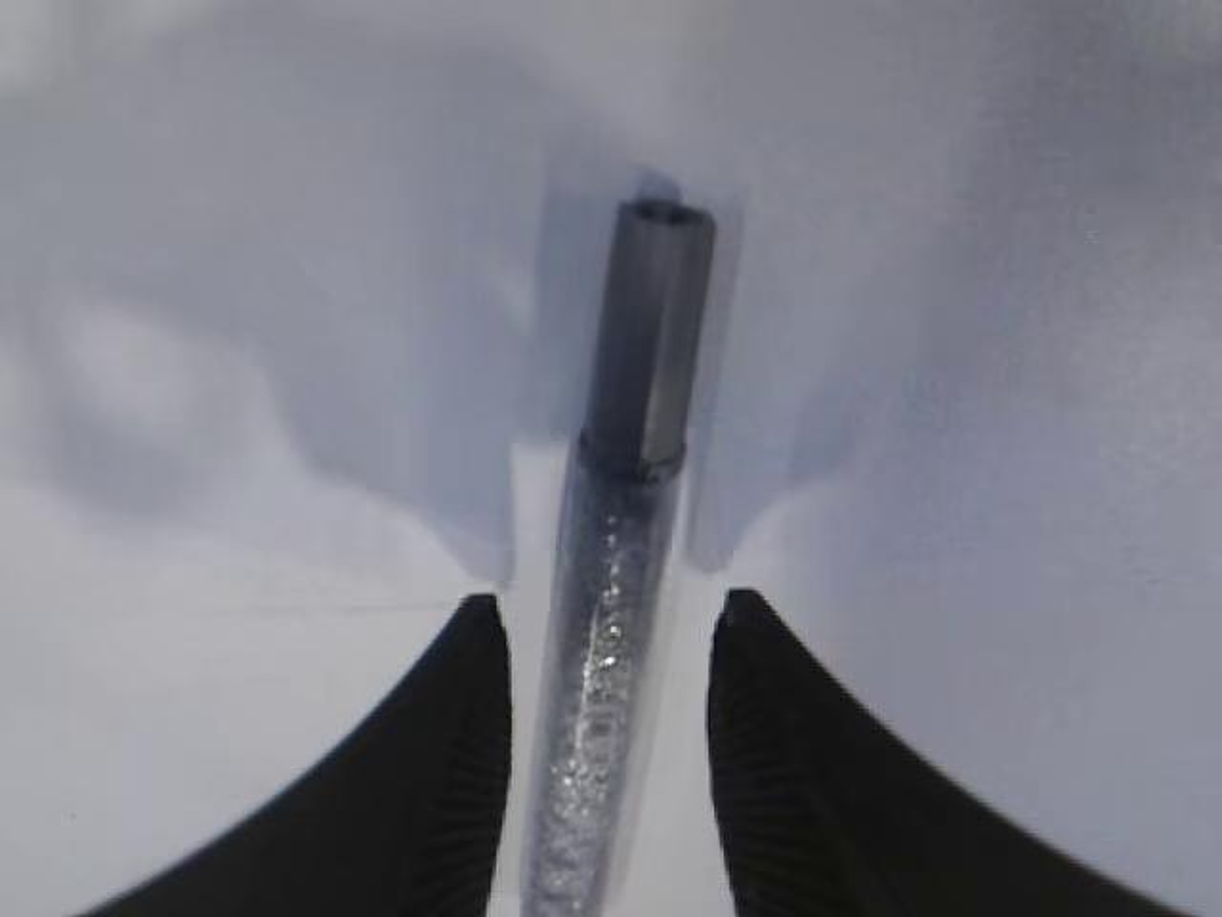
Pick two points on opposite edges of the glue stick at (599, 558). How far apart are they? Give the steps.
Actual size ≈ 1.5 cm
Opposite edges: (556, 551), (664, 569)
Size in the image = √((664 − 556)² + (569 − 551)²) = 109 px
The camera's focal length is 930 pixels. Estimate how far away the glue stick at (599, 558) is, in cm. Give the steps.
Depth = focal length × actual size ÷ size in the image = 930 × 1.5 ÷ 109 = 12.8 cm
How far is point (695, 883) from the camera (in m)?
0.169
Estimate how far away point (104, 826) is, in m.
0.160
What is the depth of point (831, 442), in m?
0.128
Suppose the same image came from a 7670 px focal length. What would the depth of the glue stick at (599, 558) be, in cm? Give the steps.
Depth = focal length × actual size ÷ size in the image = 7670 × 1.5 ÷ 109 = 105.6 cm
